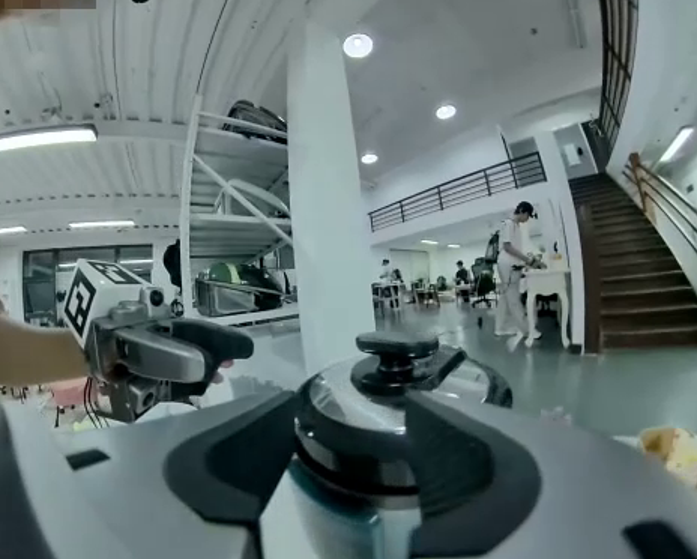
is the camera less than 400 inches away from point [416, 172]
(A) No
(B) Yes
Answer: B
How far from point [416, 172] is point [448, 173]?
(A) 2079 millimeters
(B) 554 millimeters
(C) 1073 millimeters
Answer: C
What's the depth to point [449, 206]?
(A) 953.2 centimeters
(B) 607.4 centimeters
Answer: B
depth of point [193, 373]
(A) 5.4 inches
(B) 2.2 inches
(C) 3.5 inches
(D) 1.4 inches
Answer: A
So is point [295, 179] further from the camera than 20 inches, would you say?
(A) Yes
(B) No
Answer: A
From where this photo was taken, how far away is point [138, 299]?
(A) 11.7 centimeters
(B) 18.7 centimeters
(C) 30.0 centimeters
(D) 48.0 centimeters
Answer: B
